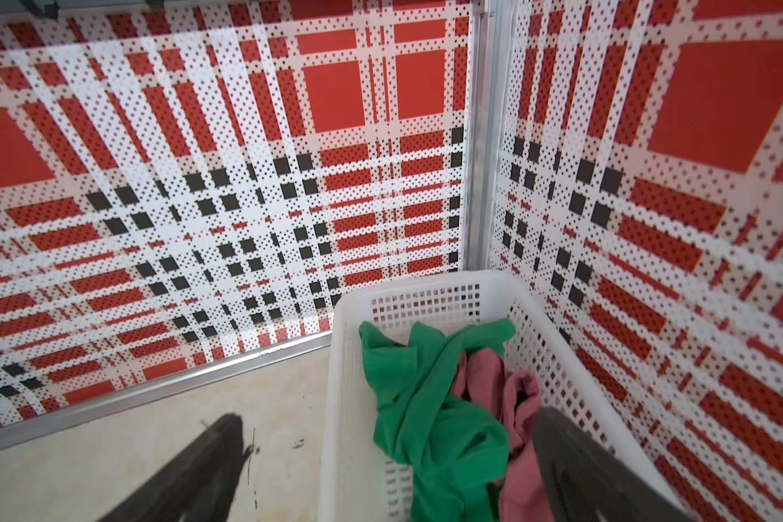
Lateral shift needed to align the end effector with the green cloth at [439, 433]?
Right: 2.0 inches
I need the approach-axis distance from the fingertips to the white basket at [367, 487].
4.7 inches
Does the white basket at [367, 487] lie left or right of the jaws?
Left
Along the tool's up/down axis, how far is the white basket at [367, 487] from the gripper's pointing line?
Down: 9.7 inches
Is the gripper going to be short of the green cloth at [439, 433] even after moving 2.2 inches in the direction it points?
Yes
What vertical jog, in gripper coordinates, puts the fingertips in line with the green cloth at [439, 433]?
Down: 7.2 inches
